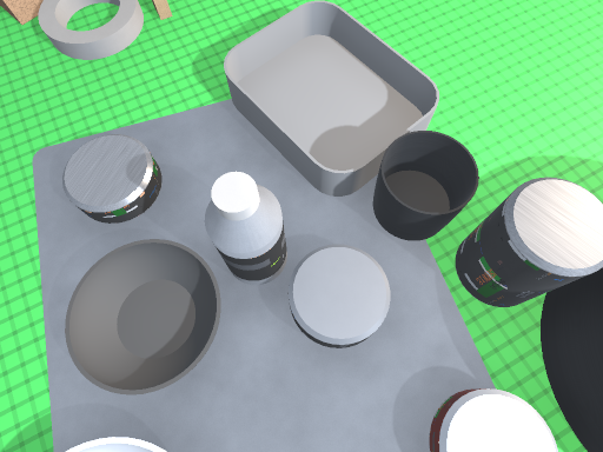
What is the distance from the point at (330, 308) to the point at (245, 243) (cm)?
9.5
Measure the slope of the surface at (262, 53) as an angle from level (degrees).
90
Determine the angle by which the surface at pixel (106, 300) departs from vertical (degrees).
48
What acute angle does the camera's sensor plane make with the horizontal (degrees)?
23
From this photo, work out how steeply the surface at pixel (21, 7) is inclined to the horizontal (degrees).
90
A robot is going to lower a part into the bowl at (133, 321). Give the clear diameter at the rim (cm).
11.9
